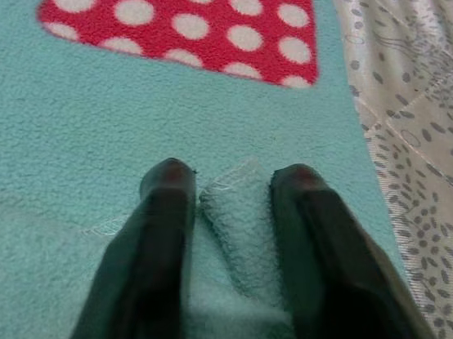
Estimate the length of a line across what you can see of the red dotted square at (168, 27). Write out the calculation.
True size ~ 13.6 cm
Edge pixels: (45, 27), (314, 27)
Size in the image = 314 - 45 = 269 px
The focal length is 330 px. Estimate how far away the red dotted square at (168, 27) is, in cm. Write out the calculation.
Distance = focal length * true size / size in the image = 330 * 13.6 / 269 = 16.7 cm
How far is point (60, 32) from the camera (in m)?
0.14
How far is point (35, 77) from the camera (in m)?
0.12
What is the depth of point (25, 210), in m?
0.10
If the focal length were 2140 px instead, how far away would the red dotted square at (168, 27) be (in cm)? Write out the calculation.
Distance = focal length * true size / size in the image = 2140 * 13.6 / 269 = 108.2 cm
